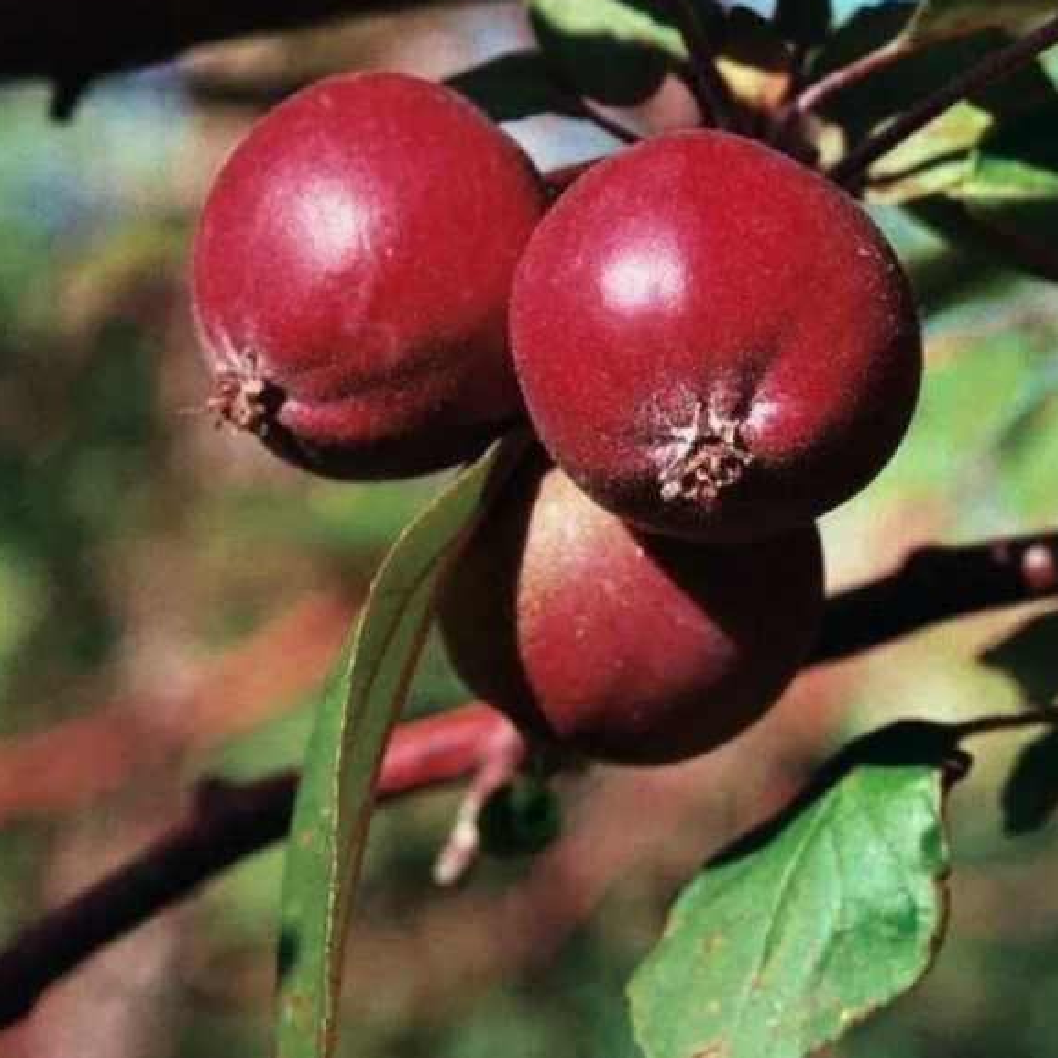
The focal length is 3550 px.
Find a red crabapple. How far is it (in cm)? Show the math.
Position in the image: (716, 340)
Opposite edges: (558, 200), (873, 475)
Size in the image = sqrt((873 - 558)^2 + (475 - 200)^2) = 418 px
Actual size: about 3.4 cm
Depth = focal length * actual size / size in the image = 3550 * 3.4 / 418 = 28.9 cm
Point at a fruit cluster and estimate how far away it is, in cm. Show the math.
Position in the image: (611, 365)
Opposite edges: (242, 145), (820, 574)
Size in the image = sqrt((820 - 242)^2 + (574 - 145)^2) = 720 px
Actual size: about 6.0 cm
Depth = focal length * actual size / size in the image = 3550 * 6.0 / 720 = 29.6 cm
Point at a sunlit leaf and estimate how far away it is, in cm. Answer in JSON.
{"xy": [602, 19], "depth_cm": 35.5}
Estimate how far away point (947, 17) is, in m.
0.32
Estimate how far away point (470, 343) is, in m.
0.30
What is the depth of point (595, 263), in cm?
28.5
